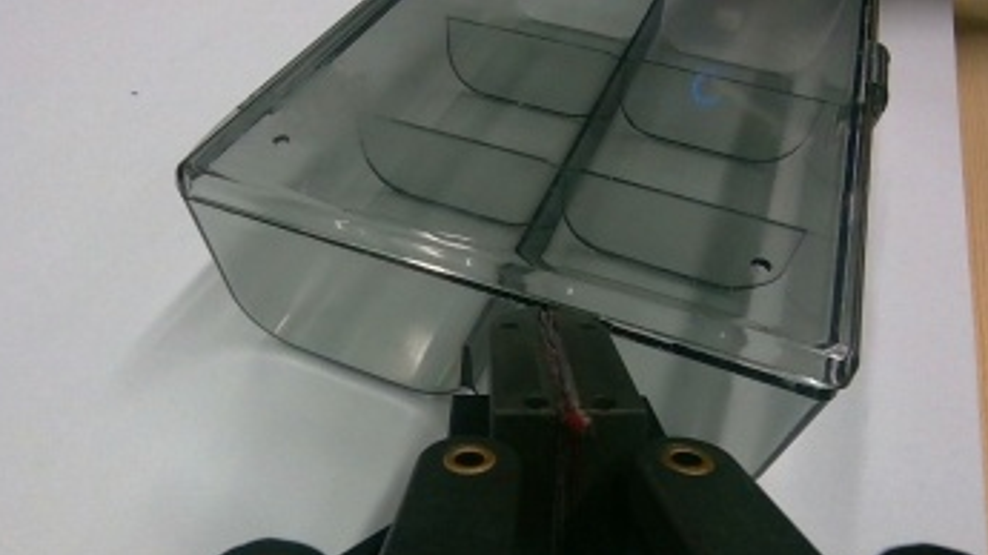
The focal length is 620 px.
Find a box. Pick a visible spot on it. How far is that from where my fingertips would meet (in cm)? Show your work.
Where the fingertips would meet: pixel (540, 376), depth ≈ 11.2 cm
Box: pixel (620, 184), depth ≈ 18.8 cm
Forward = object depth − fingertip depth = 18.8 − 11.2 = 7.6 cm
Right of the fingertips ≈ 3.2 cm
Down from the fingertips ≈ -5.4 cm
Distance = √(forward² + right² + down²) = √(7.6² + 3.2² + (-5.4)²) = 9.9 cm
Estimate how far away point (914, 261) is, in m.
0.174
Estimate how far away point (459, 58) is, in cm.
21.4
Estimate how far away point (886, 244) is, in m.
0.178
